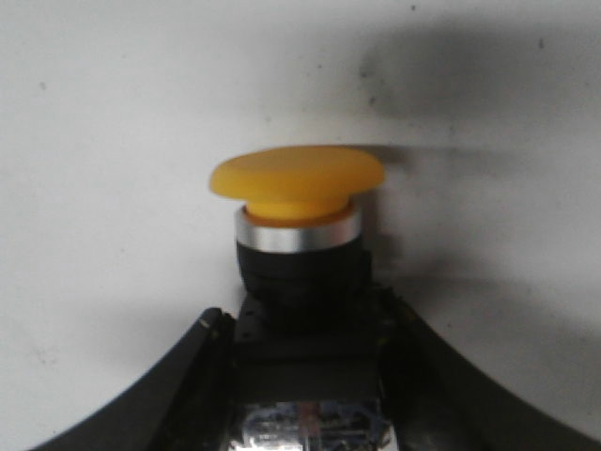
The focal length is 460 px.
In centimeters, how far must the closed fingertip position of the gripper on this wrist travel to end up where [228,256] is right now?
3.4

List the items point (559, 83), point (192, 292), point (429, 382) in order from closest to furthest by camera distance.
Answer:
point (429, 382)
point (559, 83)
point (192, 292)

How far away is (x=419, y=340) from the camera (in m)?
0.089

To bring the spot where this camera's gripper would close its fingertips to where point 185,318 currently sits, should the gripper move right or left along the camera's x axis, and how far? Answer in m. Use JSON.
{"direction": "left", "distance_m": 0.037}

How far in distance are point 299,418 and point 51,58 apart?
0.113 m

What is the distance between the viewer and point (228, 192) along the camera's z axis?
9.3 centimetres

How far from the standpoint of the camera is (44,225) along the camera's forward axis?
0.140 meters

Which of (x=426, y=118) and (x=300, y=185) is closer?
(x=300, y=185)

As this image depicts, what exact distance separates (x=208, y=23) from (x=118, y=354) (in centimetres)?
10.2

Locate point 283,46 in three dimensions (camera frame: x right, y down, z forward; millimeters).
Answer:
(-4, -42, 117)

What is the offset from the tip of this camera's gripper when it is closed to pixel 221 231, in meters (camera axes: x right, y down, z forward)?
(-0.025, -0.027, 0.015)

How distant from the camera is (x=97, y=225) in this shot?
5.40 inches

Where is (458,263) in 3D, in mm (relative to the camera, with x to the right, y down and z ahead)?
(43, 13, 123)

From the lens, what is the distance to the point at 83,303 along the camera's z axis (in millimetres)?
144

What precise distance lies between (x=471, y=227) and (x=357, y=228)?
0.040 meters

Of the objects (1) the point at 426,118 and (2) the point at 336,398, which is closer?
(2) the point at 336,398

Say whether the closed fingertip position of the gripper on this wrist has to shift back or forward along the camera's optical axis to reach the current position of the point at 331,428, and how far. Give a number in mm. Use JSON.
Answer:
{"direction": "back", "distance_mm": 18}

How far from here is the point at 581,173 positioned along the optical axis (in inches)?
4.45

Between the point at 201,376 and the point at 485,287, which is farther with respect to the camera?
the point at 485,287

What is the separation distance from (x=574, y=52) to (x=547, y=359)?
78 millimetres

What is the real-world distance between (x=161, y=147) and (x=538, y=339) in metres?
0.114

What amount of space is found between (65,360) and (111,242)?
4.5 cm

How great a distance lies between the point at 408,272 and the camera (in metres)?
0.125

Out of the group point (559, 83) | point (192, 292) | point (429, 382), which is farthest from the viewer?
point (192, 292)

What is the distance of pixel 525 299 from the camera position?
0.122 metres

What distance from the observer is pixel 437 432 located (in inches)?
2.49

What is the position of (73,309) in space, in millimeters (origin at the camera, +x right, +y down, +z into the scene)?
(-70, 30, 145)
